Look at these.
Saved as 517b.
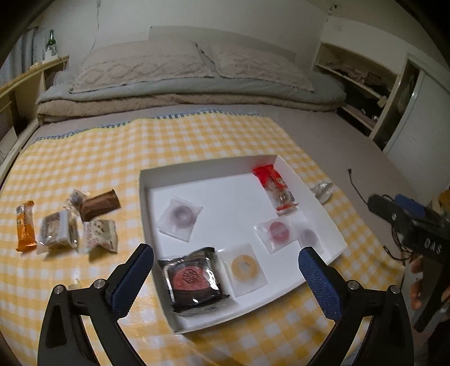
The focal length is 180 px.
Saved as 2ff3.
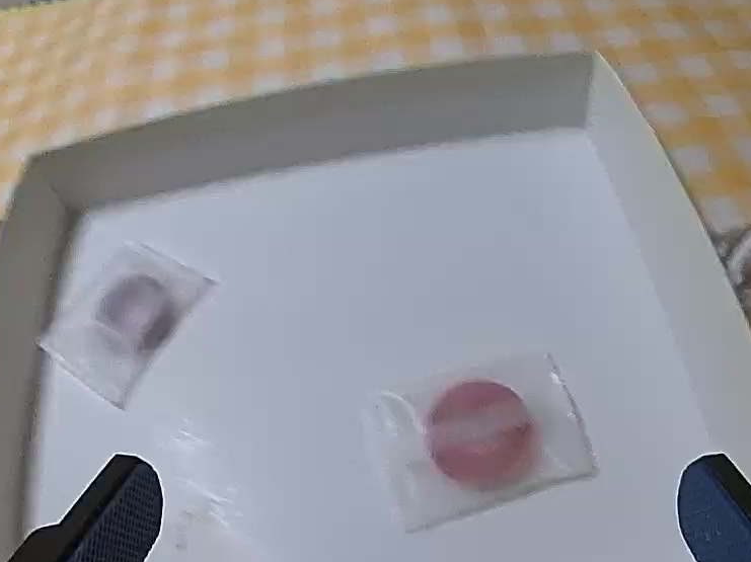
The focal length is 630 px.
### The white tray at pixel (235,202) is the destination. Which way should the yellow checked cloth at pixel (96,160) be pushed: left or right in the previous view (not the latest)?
right

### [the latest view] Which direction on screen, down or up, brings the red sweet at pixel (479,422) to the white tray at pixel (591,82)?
up

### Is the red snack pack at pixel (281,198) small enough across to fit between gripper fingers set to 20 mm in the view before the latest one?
no

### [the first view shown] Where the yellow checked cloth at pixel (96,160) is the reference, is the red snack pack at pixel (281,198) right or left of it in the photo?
right

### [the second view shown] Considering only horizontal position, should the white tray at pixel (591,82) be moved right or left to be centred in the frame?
left

